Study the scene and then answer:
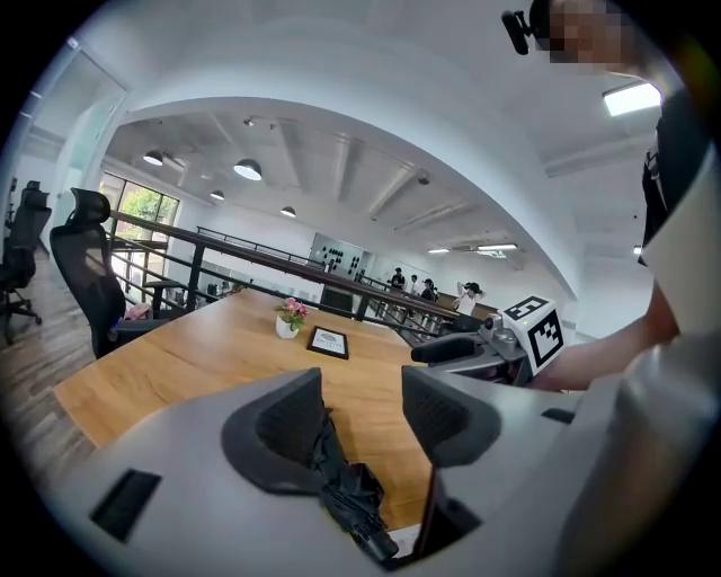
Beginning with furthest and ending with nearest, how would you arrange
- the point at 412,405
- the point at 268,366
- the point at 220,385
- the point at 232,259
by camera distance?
the point at 232,259 > the point at 268,366 > the point at 220,385 > the point at 412,405

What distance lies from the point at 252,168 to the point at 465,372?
3.429 metres

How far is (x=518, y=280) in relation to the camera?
383.5cm

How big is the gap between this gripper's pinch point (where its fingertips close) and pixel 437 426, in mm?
58

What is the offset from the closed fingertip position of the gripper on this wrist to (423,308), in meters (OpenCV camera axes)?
(0.491, 0.120, 1.192)

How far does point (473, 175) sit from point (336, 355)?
1773mm

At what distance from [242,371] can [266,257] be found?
86.1 centimetres

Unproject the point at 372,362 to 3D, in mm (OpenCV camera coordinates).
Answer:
(46, 294, 623)

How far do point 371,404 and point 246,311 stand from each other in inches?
23.72

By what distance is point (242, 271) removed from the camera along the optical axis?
5685 millimetres

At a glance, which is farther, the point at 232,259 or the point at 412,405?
the point at 232,259

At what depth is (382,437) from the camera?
0.946 ft

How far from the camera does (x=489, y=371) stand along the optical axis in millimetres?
159

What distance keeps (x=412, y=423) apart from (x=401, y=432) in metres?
0.361

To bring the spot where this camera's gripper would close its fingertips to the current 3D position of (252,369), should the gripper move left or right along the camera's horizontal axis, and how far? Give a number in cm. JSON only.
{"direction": "left", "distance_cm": 27.7}

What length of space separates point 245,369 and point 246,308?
0.409 metres

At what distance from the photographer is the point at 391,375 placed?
1.840ft

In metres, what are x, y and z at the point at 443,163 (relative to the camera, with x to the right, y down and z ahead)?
(0.683, -1.013, 1.140)

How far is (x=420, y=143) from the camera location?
1.064 metres

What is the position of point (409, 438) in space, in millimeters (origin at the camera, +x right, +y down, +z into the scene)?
(110, 343, 297)

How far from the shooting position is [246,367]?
13.83 inches

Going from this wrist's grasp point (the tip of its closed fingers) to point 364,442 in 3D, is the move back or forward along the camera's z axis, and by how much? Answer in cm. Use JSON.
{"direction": "forward", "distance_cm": 15.8}

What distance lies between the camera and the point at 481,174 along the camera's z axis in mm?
1211

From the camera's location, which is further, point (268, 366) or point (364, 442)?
point (268, 366)

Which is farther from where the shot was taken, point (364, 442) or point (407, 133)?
point (407, 133)

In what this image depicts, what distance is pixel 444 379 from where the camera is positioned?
0.065m

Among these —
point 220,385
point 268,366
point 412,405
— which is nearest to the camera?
point 412,405
